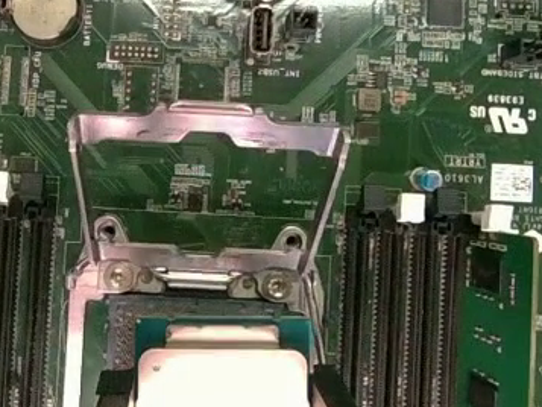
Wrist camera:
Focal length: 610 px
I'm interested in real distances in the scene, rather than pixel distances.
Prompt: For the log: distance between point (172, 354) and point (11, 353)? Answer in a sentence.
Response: It comes to 2.4 inches.

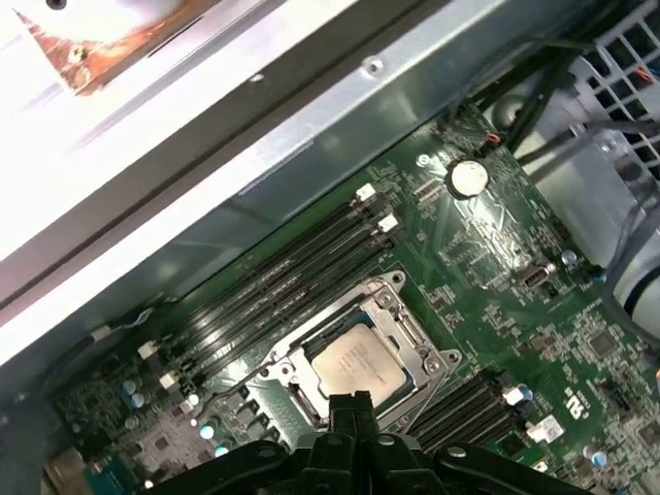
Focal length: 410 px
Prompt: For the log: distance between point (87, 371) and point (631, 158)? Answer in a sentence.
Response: It comes to 13.7 inches.

